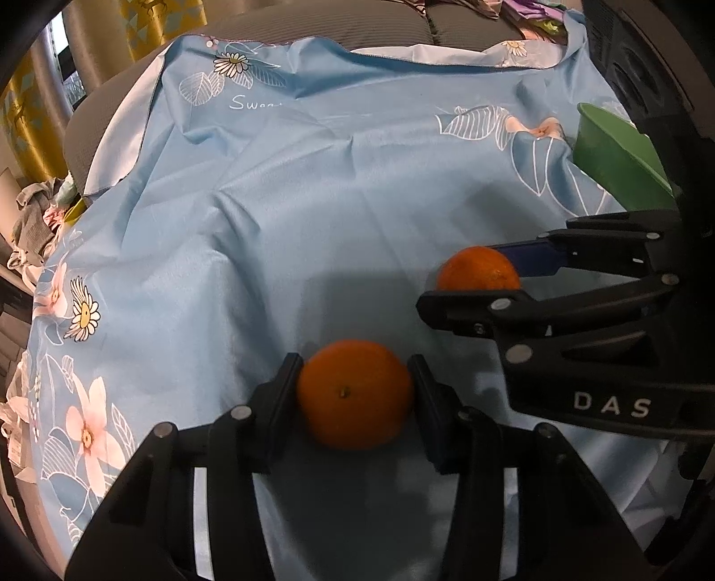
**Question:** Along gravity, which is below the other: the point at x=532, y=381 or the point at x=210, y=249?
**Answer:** The point at x=210, y=249

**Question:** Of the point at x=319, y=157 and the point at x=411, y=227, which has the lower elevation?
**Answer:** The point at x=411, y=227

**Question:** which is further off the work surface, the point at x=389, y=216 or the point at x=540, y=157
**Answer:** The point at x=540, y=157

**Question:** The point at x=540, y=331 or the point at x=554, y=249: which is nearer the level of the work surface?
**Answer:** The point at x=554, y=249

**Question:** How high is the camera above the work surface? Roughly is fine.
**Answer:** 13 centimeters

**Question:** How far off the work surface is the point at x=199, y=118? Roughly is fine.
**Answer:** 2 centimeters

